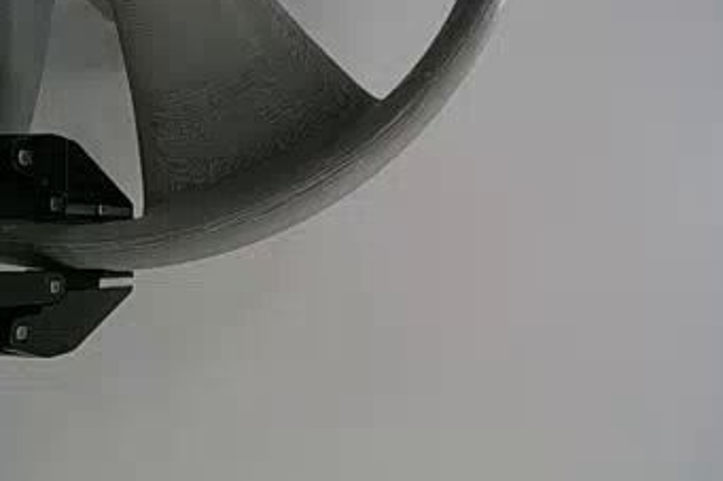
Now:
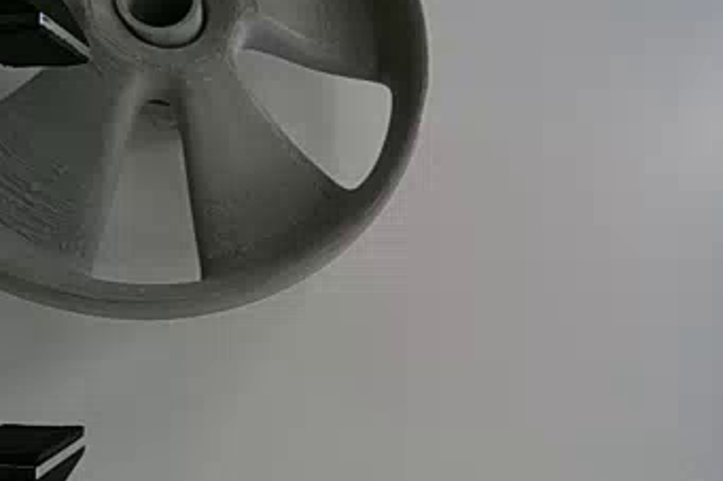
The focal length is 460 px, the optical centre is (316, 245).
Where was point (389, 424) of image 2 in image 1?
[362, 443]
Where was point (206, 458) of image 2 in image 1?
[135, 444]
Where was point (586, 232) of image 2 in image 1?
[663, 242]
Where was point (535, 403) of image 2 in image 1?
[556, 449]
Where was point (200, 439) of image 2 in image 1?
[131, 420]
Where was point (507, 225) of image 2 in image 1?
[557, 219]
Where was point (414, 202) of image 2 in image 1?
[439, 173]
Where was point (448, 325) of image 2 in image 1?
[458, 333]
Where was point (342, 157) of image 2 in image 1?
hidden
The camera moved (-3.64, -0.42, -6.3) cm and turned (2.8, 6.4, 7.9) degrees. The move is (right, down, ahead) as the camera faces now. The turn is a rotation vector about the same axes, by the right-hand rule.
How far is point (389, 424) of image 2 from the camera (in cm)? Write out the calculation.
Same point in image 1: (362, 443)
Lens distortion: small
Without the rotation = (362, 443) rotated by (-2.8, -6.4, -7.9) degrees = (340, 464)
Shift in x = 340 - 389 = -49 px
Pixels from centre = 340 - 316 = 24 px
Depth = (focal length × move right - pixels from centre × move ahead) / shift = (460 × (-3.64) - 24 × (-6.3)) / (-49) = (-1674.4 - (-151.2)) / (-49) = -1523.2 / (-49) = 31.1 cm
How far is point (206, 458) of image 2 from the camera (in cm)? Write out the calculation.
Same point in image 1: (135, 444)
Lens distortion: small
Without the rotation = (135, 444) rotated by (-2.8, -6.4, -7.9) degrees = (101, 511)
Shift in x = 101 - 206 = -105 px
Pixels from centre = 101 - 316 = -215 px
Depth = (focal length × move right - pixels from centre × move ahead) / shift = (460 × (-3.64) - (-215) × (-6.3)) / (-105) = (-1674.4 - 1354.5) / (-105) = -3028.9 / (-105) = 28.8 cm
